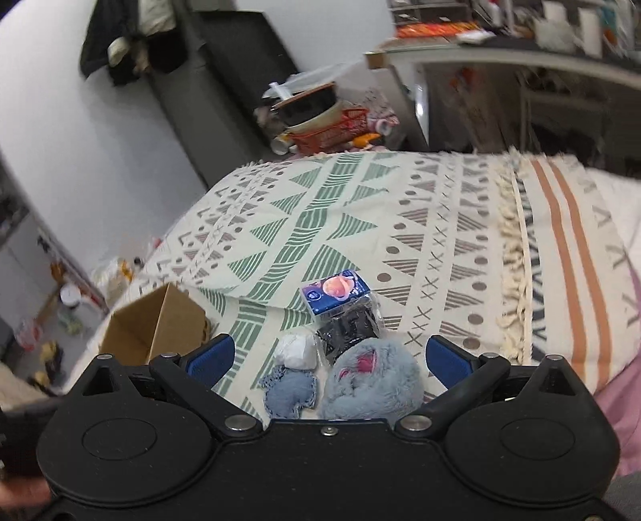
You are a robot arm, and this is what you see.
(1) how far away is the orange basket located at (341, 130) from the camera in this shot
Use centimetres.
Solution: ~67.5 cm
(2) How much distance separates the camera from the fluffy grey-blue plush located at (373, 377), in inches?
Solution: ~9.1 in
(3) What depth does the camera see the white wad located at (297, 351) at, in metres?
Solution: ~0.302 m
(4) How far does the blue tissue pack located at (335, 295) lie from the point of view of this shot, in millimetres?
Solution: ~338 mm
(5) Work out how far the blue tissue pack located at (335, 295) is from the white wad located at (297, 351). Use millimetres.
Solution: ~77 mm
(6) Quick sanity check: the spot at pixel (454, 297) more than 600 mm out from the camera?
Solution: no
